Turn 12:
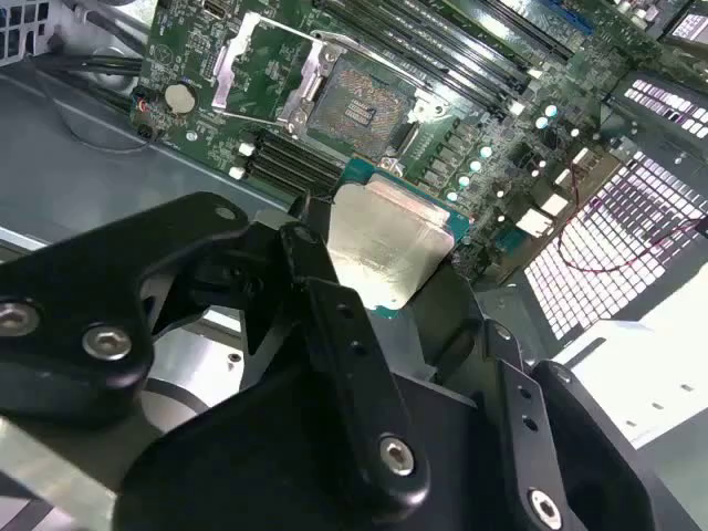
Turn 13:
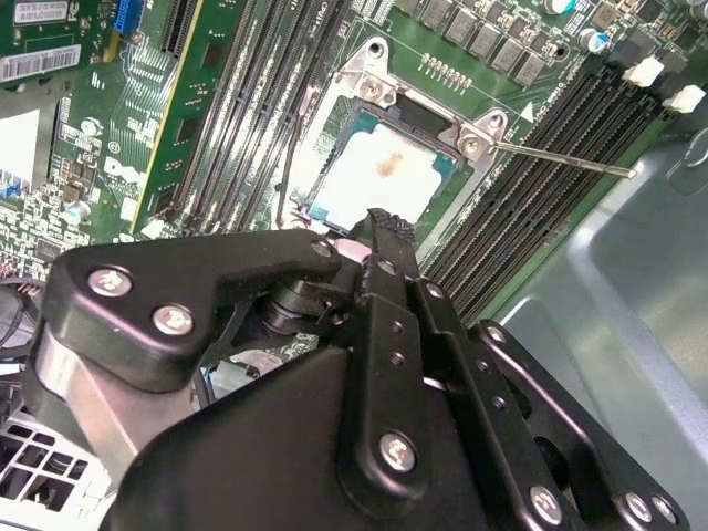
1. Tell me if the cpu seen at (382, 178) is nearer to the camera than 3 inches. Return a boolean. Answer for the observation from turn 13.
False
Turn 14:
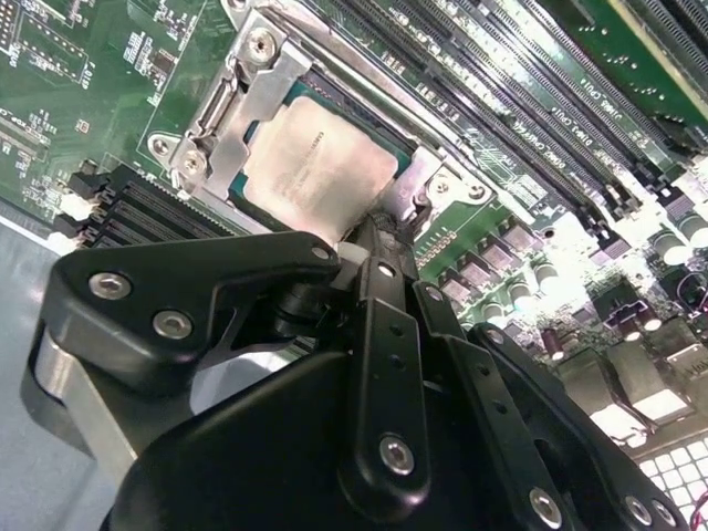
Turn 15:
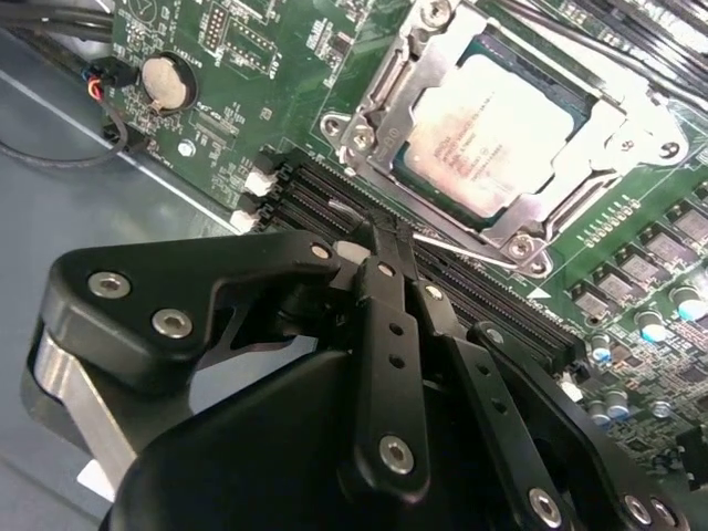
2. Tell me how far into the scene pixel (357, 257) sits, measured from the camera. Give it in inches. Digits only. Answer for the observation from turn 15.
5.0
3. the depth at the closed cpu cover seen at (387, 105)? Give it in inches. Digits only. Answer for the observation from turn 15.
5.8
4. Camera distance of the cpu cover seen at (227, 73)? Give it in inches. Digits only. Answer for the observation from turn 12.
9.8
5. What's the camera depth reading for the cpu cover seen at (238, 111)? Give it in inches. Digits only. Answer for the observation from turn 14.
5.3
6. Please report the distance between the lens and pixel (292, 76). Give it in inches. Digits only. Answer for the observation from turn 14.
5.0
